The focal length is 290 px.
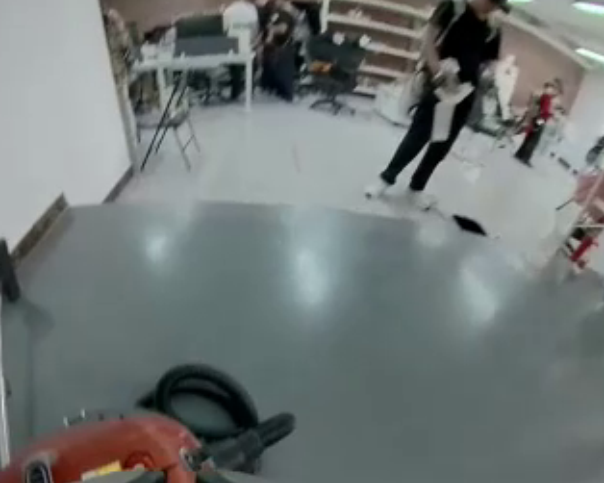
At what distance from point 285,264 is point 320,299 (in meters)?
0.202

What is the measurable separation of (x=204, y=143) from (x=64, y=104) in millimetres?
1752

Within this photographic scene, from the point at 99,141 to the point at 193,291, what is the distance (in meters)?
1.521

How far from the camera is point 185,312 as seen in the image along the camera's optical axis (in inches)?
34.31

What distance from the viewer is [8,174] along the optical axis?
869 mm

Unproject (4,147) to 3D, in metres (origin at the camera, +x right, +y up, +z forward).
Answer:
(-1.183, 0.523, 0.846)

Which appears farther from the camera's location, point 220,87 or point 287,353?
point 220,87

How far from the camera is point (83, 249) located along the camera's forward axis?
3.387 feet

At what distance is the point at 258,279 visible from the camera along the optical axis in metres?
1.056

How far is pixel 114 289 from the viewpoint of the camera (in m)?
0.885

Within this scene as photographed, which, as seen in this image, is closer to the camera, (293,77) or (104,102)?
(104,102)

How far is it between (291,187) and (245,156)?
0.709m

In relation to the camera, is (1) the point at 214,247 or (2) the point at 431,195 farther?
(2) the point at 431,195

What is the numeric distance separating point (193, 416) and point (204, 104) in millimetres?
4853

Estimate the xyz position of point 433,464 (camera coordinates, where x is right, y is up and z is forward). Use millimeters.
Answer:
(410, -555, 669)

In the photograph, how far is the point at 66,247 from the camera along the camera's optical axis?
1023 mm

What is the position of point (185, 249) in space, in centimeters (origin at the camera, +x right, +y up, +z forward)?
(-46.1, -1.7, 112.8)

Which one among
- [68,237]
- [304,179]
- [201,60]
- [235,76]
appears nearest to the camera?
[68,237]

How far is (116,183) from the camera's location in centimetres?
198.9

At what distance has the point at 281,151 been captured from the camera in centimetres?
304.2

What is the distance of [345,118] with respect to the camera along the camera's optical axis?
14.929ft

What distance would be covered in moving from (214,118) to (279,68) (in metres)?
1.951

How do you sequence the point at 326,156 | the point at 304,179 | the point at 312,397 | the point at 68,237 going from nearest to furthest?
the point at 312,397
the point at 68,237
the point at 304,179
the point at 326,156
